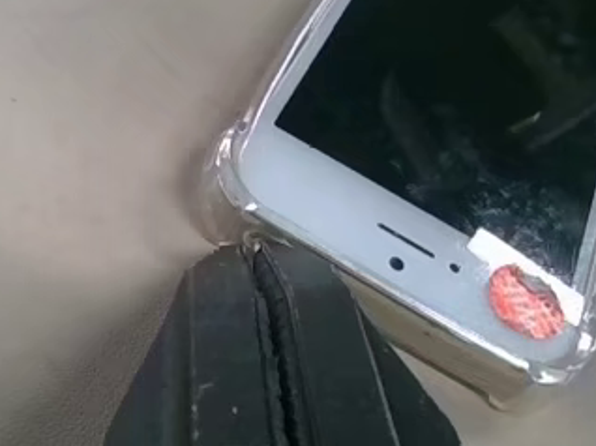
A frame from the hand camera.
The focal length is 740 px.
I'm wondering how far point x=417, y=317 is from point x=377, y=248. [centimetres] Looks like 1 cm.
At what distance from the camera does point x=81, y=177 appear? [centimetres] It's 11 cm away.
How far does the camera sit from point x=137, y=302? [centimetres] Roughly 10 cm.
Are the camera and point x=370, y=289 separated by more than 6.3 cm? Yes.
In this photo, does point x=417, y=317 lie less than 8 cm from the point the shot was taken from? No.
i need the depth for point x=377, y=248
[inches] Estimated at 4 in.
